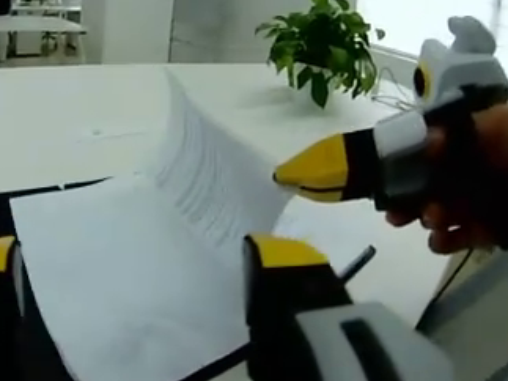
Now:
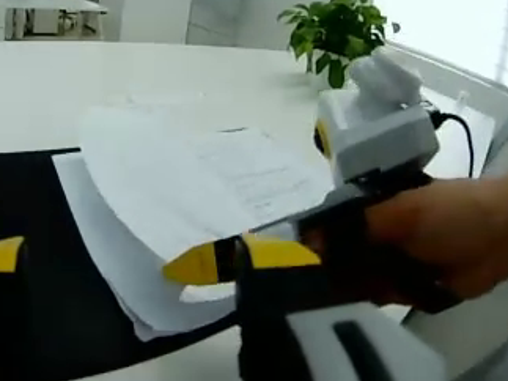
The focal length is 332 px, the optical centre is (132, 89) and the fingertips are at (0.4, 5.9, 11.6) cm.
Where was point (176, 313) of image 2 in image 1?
[131, 375]
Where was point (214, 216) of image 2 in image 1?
[177, 264]
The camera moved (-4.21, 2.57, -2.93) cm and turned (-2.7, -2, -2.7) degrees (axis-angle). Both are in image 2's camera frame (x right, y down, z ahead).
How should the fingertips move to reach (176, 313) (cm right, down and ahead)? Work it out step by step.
Match in image 1: (131, 375)
Lens distortion: too large to triangulate
Estimated depth ≈ 22.1 cm
Right of the camera ≈ 3.5 cm
Down from the camera ≈ 18.0 cm
From the fingertips = (right, down, depth) − fingertips = (3.5, 18.0, 22.1) − (0.4, 5.9, 11.6) = (3.1, 12.1, 10.5) cm
Would closing now pinch that exact spot? no
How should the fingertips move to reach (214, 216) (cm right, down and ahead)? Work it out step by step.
Match in image 1: (177, 264)
Lens distortion: too large to triangulate
Estimated depth ≈ 33.8 cm
Right of the camera ≈ 9.1 cm
Down from the camera ≈ 14.0 cm
From the fingertips = (right, down, depth) − fingertips = (9.1, 14.0, 33.8) − (0.4, 5.9, 11.6) = (8.7, 8.1, 22.2) cm
Would closing now pinch that exact spot? no
